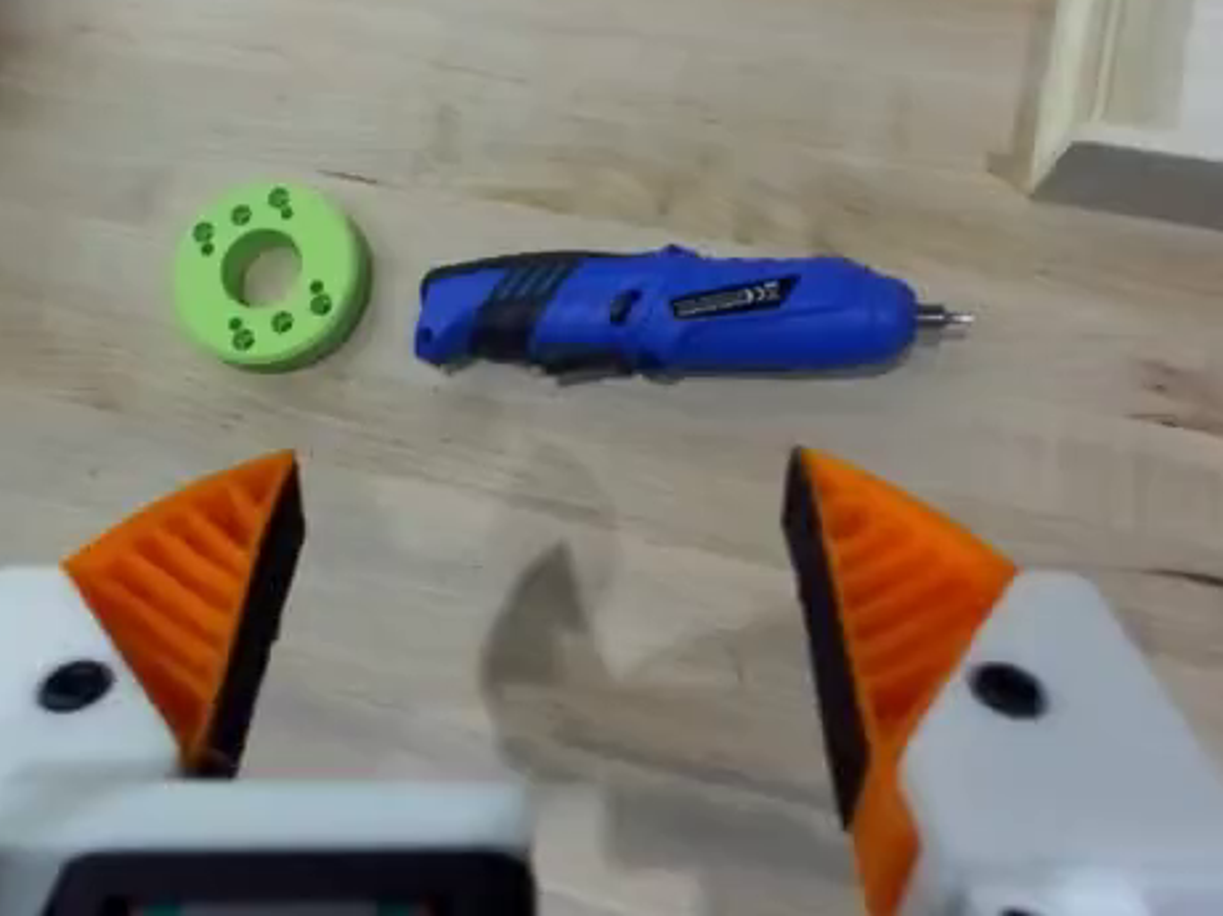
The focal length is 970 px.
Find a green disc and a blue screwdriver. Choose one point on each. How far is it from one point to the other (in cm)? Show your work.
Green disc: pixel (271, 335), depth ≈ 43.2 cm
Blue screwdriver: pixel (571, 314), depth ≈ 39.7 cm
Difference in the image plane ≈ 13.1 cm
Depth difference = 43.2 - 39.7 = 3.5 cm
Distance = √(difference in the image plane² + depth difference²) = √(13.1² + 3.5²) = 13.6 cm
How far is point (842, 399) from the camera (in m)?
0.412
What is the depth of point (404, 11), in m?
0.482
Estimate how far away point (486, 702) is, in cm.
40.6
